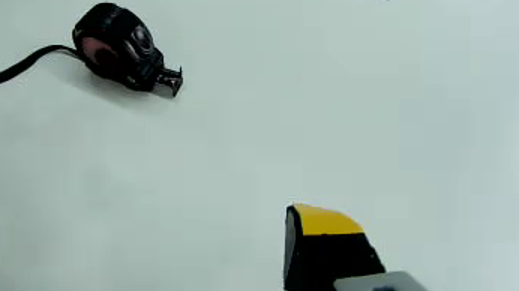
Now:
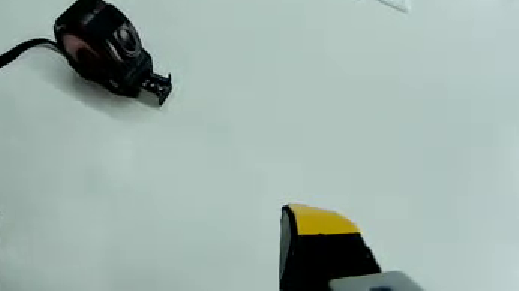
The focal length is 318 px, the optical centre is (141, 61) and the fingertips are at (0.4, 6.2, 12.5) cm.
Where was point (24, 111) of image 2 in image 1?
[42, 113]
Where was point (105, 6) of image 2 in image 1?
[121, 11]
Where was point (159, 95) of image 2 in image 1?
[172, 87]
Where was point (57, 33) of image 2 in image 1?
[76, 38]
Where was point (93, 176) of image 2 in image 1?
[103, 175]
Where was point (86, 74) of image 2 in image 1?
[103, 74]
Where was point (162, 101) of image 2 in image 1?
[175, 93]
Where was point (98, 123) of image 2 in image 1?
[112, 121]
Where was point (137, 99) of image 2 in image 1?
[152, 93]
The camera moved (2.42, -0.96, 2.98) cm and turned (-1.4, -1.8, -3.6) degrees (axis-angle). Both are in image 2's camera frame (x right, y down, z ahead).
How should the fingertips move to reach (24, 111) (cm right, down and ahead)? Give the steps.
Same point in image 1: (42, 113)
Lens distortion: too large to triangulate
Estimated depth ≈ 31.6 cm
Right of the camera ≈ -12.3 cm
Down from the camera ≈ 5.3 cm
Offset = (right, down, depth) - fingertips = (-12.3, 5.3, 31.6) - (0.4, 6.2, 12.5) = (-12.7, -0.9, 19.1) cm
Between the fingers? no
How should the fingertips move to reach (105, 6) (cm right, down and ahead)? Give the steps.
Same point in image 1: (121, 11)
Lens distortion: small
With the camera's turn undone = (121, 11) rotated by (1.4, 1.8, 3.6) degrees = (134, 2)
Shift in x = 134 - 105 = 29 px
Pixels from centre = 134 - 141 = -7 px
Depth = (focal length · move right - pixels from centre · move ahead) / shift = (318 · 2.42 - (-7) · 2.98) / 29 = (769.56 - (-20.86)) / 29 = 790.42 / 29 = 27.3 cm
Right of the camera = (x - centre x) · depth / focal length = (105 - 141) · 27.3 / 318 = -3.1 cm
Down from the camera = (y - centre y) · depth / focal length = (6 - 61) · 27.3 / 318 = -4.7 cm
Offset = (right, down, depth) - fingertips = (-3.1, -4.7, 27.3) - (0.4, 6.2, 12.5) = (-3.5, -10.9, 14.8) cm
Between the fingers? no
